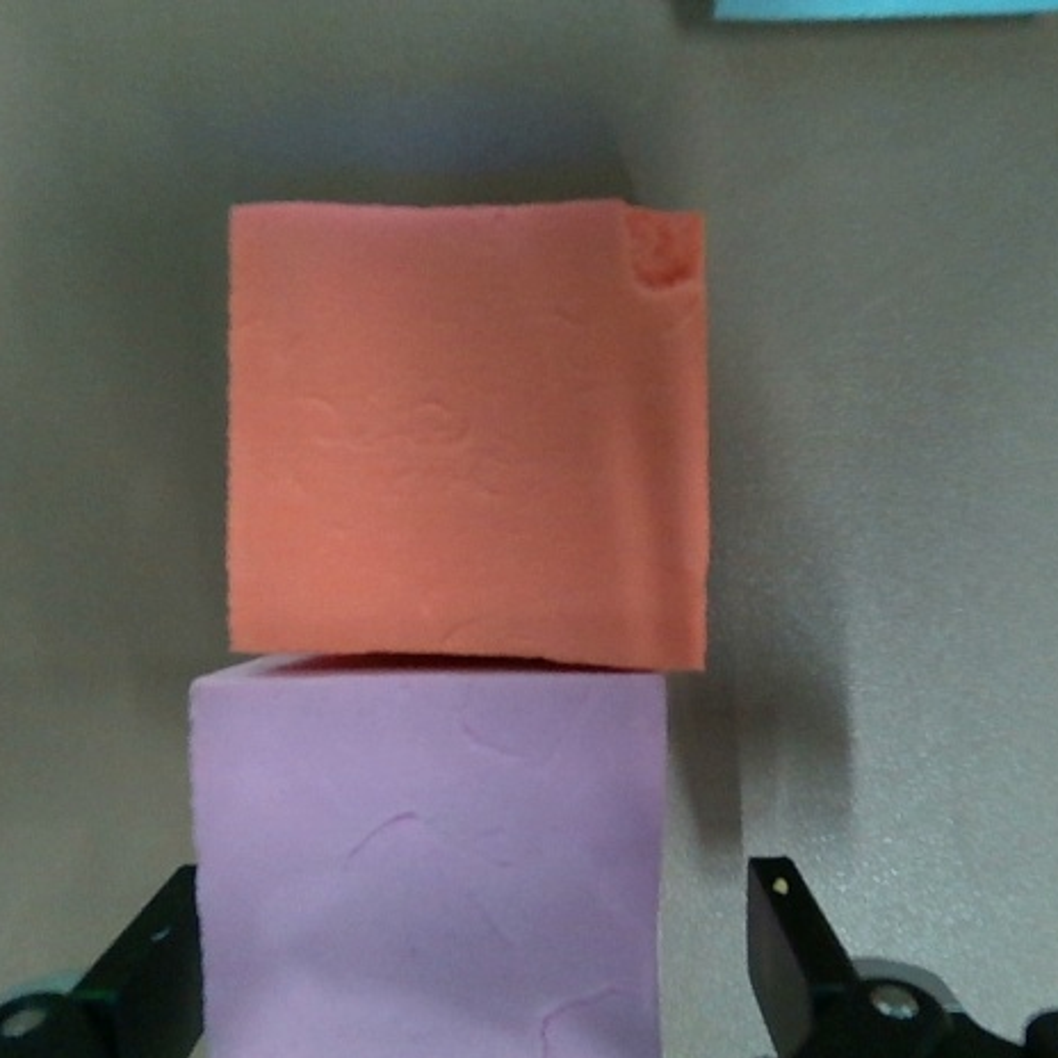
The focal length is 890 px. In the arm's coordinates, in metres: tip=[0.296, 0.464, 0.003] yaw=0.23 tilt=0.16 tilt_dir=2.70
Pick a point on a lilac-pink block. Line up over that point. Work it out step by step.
Lilac-pink block: at (432, 888)
Spot straight below the gripper: (490, 871)
Gap right in the image ≈ 0.002 m
Gap up in the image ≈ 0.017 m
Image right, in the arm's axes = (cos(yaw), sin(yaw)) = (cos(0.23), sin(0.23)) = (0.974, 0.228)
Image up, in the arm's axes = (-sin(yaw), cos(yaw)) = (-0.228, 0.974)
Move = gap right × image right + gap up × image up = 0.002 × (0.974, 0.228) + 0.017 × (-0.228, 0.974) = (-0.002, 0.017) m
Target = tip + move = (0.296, 0.464) + (-0.002, 0.017) = (0.294, 0.481) m
Distance to move = √((-0.002)² + 0.017²) = 0.017 m
Lined up already (within 0.02 m)? 0.017 < 0.02, so yes
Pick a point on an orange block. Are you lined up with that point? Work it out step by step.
Orange block: at (466, 434)
Spot straight below the gripper: (490, 871)
Gap right in the image ≈ 0.007 m (measured in the arm's xy plane; from this camera angle, the point appears left of the landing spot)
Gap up in the image ≈ 0.075 m
Image right, in the arm's axes = (cos(yaw), sin(yaw)) = (cos(0.23), sin(0.23)) = (0.974, 0.228)
Image up, in the arm's axes = (-sin(yaw), cos(yaw)) = (-0.228, 0.974)
Move = gap right × image right + gap up × image up = 0.007 × (0.974, 0.228) + 0.075 × (-0.228, 0.974) = (-0.010, 0.075) m
Target = tip + move = (0.296, 0.464) + (-0.010, 0.075) = (0.286, 0.539) m
Distance to move = √((-0.010)² + 0.075²) = 0.076 m
Lined up (within 0.02 m)? 0.076 ≥ 0.02, so no
